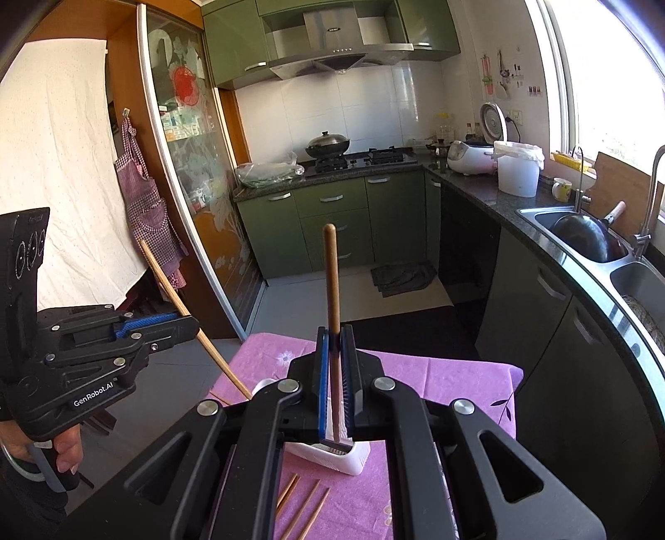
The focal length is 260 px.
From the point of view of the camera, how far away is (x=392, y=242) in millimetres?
1810

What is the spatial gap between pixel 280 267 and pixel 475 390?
67.78 inches

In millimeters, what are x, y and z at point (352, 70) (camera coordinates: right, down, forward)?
(173, -1608, 1549)

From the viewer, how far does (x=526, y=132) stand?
3.118 feet

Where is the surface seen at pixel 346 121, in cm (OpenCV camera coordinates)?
(13.3, -122.5, 179.2)

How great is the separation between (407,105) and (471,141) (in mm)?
881

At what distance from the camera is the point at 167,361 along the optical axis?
1510 millimetres

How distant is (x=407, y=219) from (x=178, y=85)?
5.607 ft

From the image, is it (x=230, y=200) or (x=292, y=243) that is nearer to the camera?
(x=230, y=200)

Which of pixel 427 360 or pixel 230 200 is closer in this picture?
pixel 427 360

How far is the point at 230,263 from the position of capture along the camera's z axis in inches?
60.02

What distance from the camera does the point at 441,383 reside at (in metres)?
0.403

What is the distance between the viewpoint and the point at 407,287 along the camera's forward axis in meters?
1.729

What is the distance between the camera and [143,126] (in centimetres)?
82.4

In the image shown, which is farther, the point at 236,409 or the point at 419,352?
the point at 419,352

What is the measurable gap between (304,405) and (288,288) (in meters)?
1.935

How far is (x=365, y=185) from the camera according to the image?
1562 mm
